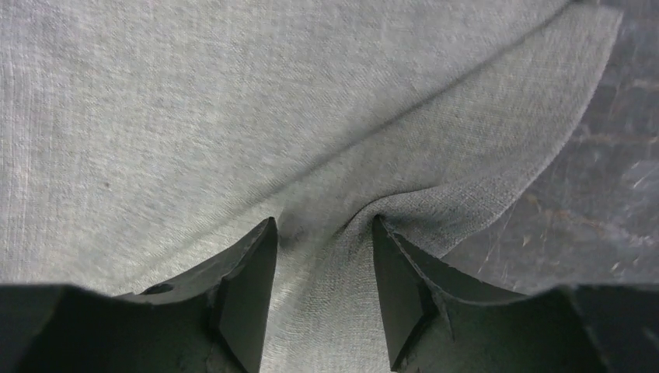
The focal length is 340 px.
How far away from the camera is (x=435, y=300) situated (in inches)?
2.68

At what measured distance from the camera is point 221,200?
6.47 inches

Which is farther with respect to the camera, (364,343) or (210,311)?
(364,343)

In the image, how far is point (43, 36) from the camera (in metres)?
0.158

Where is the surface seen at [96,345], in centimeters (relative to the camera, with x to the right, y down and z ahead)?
(-2.8, 1.9, 4.0)

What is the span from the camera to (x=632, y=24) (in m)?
0.129

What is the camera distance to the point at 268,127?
15.4 centimetres

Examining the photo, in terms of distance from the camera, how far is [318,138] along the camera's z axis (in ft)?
0.496

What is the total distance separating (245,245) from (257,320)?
0.086ft

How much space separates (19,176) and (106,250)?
59mm

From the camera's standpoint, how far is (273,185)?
0.523ft

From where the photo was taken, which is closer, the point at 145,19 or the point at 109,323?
the point at 109,323

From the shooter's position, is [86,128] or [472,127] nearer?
[472,127]

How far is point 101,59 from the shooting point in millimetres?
157

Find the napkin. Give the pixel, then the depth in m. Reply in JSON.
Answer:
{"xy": [232, 101], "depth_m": 0.153}

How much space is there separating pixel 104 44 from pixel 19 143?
2.85 inches

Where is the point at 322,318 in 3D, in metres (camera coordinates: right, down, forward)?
(-0.002, 0.066, 0.170)

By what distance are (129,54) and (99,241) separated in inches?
3.86
